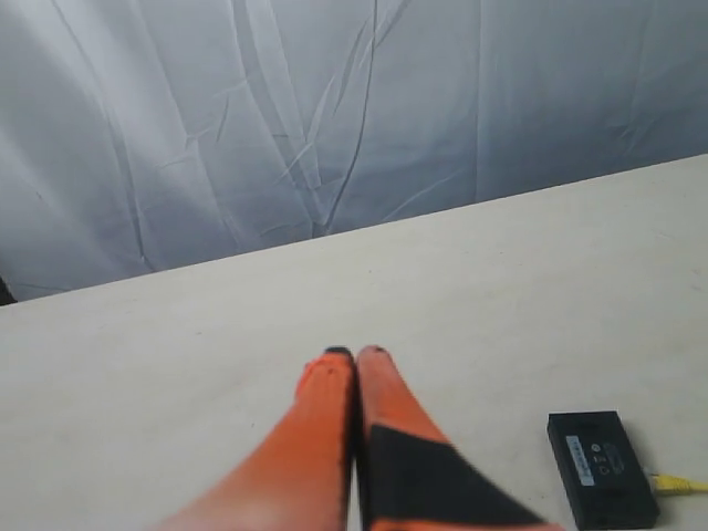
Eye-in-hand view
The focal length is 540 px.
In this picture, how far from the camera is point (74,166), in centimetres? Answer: ~72.2 cm
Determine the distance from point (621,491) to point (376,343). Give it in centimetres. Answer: ~24.9 cm
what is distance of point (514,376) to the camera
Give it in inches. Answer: ~20.3 in
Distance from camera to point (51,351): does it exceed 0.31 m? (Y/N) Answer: Y
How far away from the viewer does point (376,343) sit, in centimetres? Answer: ~56.3 cm
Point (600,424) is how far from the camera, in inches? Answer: ~17.3 in
